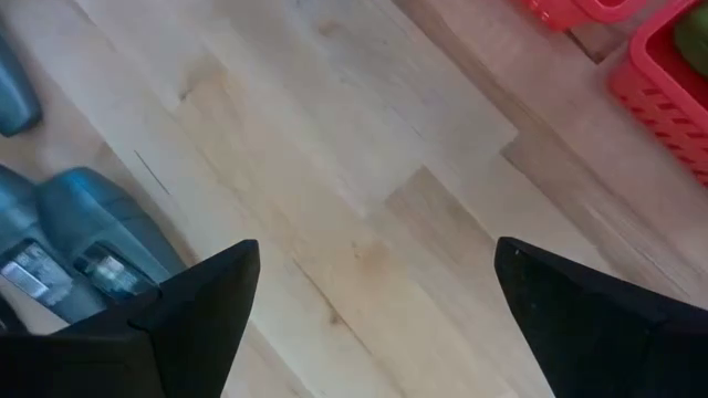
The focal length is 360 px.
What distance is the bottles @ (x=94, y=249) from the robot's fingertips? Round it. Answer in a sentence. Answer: The gap between the jaw tips and the bottles @ (x=94, y=249) is about 16 cm.
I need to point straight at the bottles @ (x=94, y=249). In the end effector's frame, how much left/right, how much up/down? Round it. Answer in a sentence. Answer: To line the gripper up with the bottles @ (x=94, y=249) in its own frame, it should move 14 cm to the left and 3 cm down.
